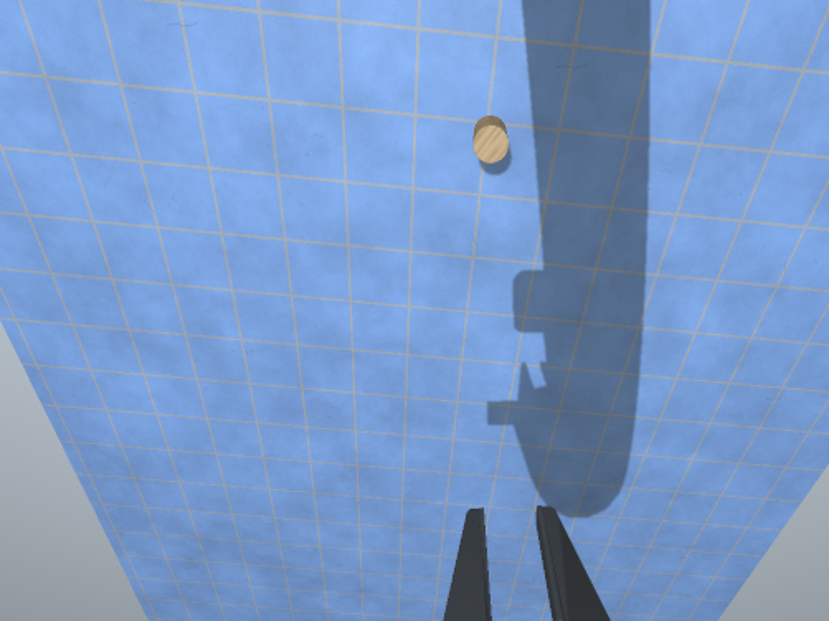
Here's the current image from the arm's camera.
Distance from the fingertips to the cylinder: 28.5 centimeters.
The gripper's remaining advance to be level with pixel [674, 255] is 31.3 centimeters.
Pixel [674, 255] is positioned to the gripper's right.
